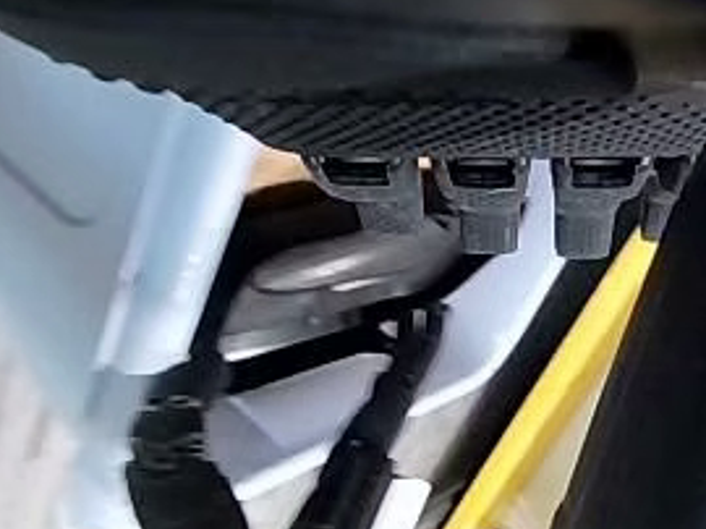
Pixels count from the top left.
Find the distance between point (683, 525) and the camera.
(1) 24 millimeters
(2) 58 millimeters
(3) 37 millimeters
(2)
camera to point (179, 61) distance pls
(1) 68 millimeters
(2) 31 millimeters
(1)
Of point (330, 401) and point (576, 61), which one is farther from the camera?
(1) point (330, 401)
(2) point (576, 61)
(1)
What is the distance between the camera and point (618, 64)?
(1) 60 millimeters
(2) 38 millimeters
(1)
